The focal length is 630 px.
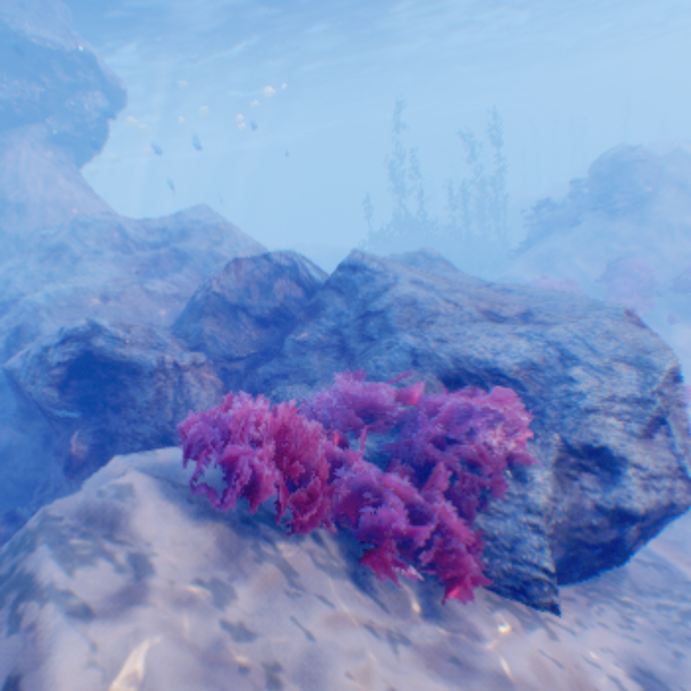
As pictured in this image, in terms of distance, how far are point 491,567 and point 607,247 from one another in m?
18.8

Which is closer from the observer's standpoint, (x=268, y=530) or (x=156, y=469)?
(x=268, y=530)

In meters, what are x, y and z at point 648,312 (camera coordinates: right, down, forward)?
(8.56, -0.88, 18.96)

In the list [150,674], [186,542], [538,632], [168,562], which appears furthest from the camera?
[538,632]

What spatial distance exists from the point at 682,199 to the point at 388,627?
21670mm

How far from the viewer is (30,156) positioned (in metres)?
19.5

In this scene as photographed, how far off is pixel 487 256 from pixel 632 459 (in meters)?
27.6

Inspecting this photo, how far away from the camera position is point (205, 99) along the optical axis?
43485 mm

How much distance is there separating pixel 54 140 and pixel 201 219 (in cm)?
831

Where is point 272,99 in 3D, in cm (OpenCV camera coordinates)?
(-579, -1859, 4893)

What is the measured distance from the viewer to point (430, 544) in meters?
4.93

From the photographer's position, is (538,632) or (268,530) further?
(538,632)

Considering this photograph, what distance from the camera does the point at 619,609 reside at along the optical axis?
234 inches

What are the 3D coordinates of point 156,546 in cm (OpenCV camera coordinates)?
(-113, 120, 360)

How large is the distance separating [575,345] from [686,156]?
19875 mm

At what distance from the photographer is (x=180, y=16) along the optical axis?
83.0ft

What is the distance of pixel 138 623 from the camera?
3016 mm

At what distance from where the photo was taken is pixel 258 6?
26.2 m

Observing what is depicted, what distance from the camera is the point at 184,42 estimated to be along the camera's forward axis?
2892 centimetres

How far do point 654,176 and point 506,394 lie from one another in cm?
2020

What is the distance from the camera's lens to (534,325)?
26.0ft

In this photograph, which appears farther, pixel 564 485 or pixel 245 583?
pixel 564 485

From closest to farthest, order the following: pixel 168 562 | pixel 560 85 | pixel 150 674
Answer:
1. pixel 150 674
2. pixel 168 562
3. pixel 560 85
